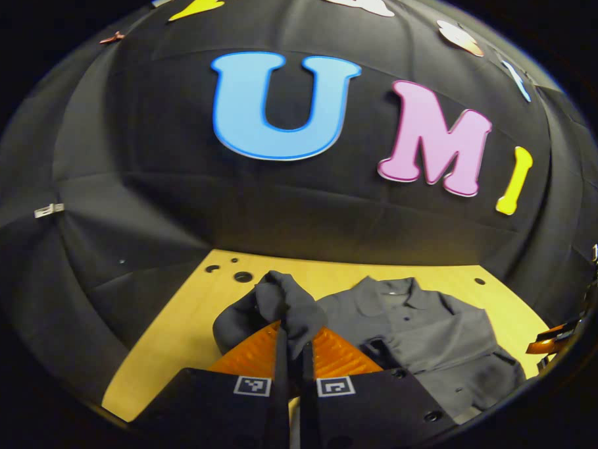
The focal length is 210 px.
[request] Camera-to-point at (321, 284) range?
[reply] roughly 54.4 cm
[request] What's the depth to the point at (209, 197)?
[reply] roughly 51.9 cm
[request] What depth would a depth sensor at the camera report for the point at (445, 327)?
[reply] roughly 37.3 cm
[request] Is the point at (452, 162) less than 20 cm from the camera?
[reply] no
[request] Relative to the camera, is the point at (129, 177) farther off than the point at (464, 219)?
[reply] no
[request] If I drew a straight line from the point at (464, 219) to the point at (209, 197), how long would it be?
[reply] roughly 78.1 cm
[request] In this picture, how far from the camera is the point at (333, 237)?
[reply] roughly 60.0 cm
